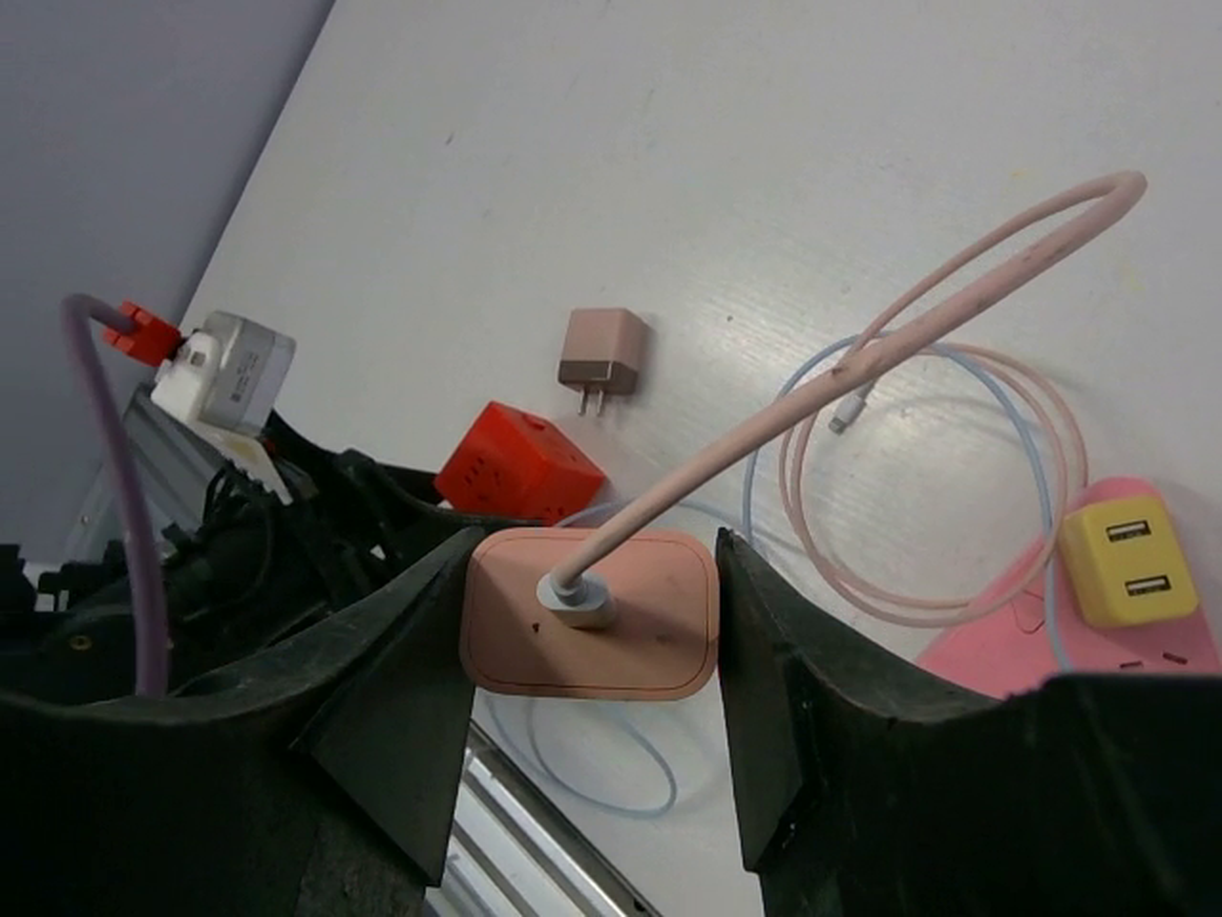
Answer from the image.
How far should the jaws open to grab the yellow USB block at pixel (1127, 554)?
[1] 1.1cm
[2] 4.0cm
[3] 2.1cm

2

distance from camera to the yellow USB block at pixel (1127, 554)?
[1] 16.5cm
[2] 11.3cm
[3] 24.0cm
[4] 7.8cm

3

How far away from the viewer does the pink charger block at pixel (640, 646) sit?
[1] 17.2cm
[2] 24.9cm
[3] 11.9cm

3

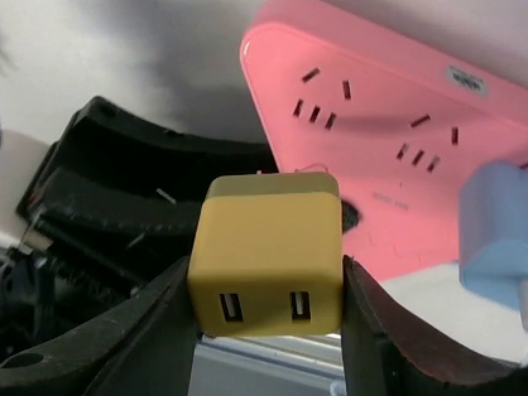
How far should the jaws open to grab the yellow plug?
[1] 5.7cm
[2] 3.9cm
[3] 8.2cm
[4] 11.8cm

2

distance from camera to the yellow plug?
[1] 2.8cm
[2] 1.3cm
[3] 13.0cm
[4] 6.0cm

3

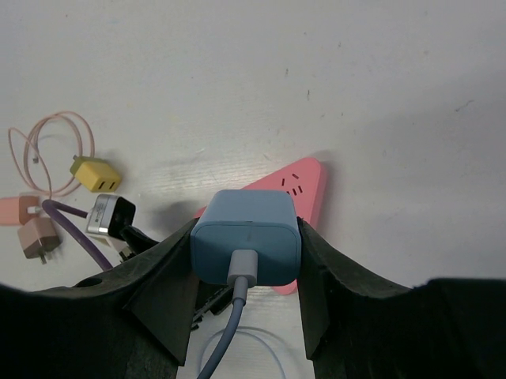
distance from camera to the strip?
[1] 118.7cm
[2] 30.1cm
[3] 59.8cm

2

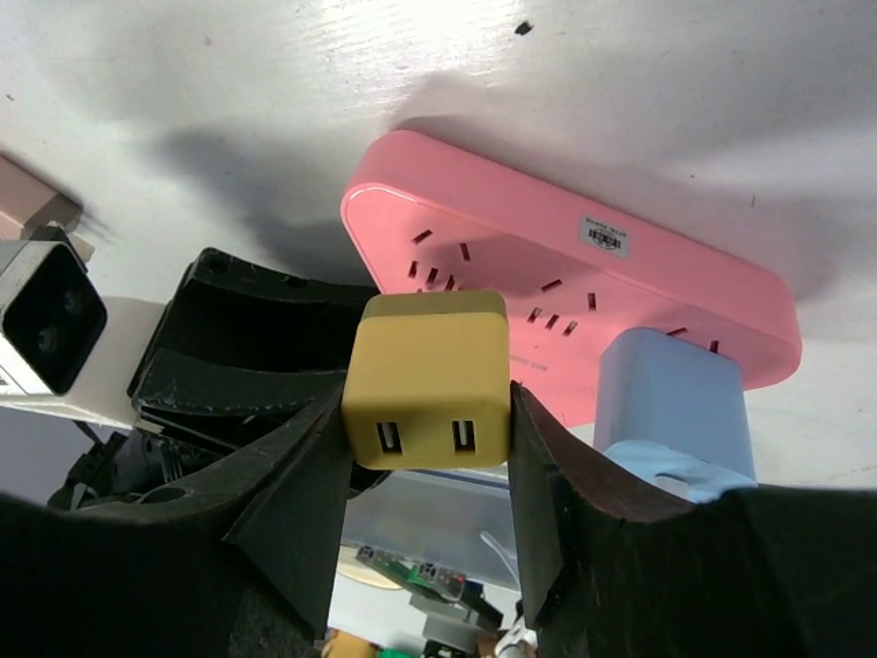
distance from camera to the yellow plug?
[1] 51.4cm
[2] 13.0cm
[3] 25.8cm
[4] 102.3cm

2

